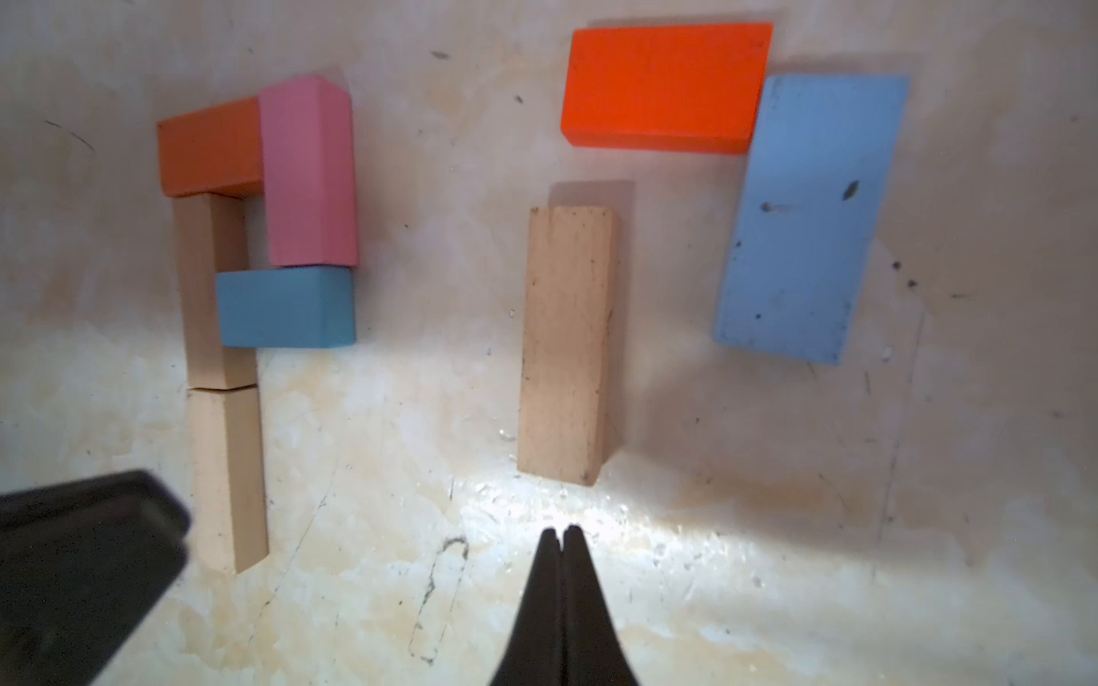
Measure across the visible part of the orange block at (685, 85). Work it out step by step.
True size ≈ 4.9 cm
Opposite edges: (566, 79), (761, 89)
Apparent size = √((761 - 566)² + (89 - 79)²) = 195 px
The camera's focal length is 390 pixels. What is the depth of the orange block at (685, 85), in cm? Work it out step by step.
Depth = focal length × true size / apparent size = 390 × 4.9 / 195 = 9.8 cm
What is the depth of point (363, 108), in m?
0.144
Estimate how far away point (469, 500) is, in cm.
14.2
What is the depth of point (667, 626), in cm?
12.2
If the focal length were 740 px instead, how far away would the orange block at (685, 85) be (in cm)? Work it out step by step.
Depth = focal length × true size / apparent size = 740 × 4.9 / 195 = 18.6 cm
